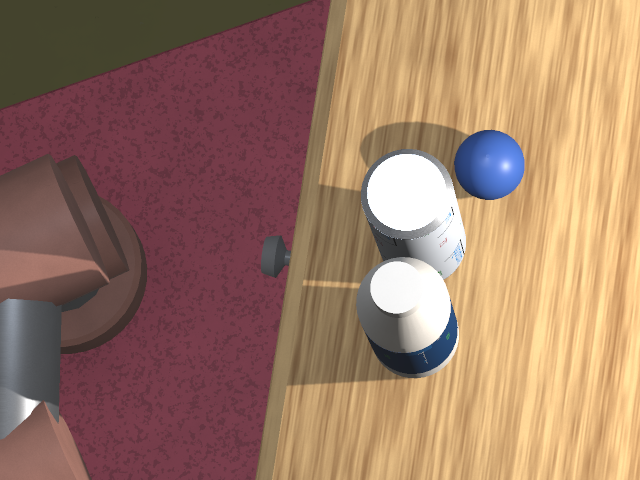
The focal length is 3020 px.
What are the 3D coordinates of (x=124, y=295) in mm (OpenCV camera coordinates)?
(-141, 40, 2176)

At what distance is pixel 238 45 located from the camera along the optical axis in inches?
88.43

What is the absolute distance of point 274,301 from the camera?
7.216 ft

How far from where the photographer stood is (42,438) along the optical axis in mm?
1836

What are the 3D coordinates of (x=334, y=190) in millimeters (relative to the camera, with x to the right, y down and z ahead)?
(9, -30, 1858)

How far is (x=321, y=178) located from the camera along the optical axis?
1.860 metres

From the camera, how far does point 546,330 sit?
182.4 cm

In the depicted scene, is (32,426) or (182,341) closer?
(32,426)

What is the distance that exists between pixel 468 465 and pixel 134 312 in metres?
0.457

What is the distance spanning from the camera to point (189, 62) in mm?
2247

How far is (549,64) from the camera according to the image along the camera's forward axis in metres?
1.861

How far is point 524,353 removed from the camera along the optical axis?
71.75 inches

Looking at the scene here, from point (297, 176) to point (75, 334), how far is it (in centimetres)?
20.2

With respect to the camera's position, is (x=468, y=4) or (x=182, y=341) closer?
(x=468, y=4)

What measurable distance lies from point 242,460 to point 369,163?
0.388 metres

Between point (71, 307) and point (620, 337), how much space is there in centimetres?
50.4

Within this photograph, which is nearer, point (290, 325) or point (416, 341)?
point (416, 341)
